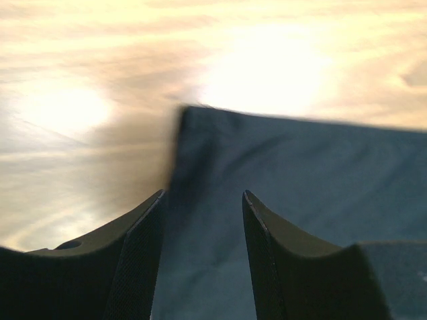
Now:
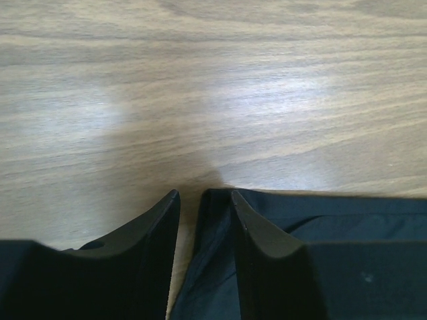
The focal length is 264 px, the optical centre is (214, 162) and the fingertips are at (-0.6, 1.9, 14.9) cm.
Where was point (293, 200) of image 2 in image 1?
[270, 121]
